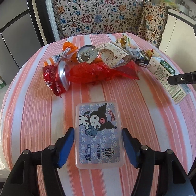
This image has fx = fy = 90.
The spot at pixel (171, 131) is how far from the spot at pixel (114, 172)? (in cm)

13.5cm

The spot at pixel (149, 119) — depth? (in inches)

5.9in

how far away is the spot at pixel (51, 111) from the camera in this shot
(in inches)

6.4in

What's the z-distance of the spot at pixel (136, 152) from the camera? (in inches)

2.5in

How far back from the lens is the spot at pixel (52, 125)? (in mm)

149mm

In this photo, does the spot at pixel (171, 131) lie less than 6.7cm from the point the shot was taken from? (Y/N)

N

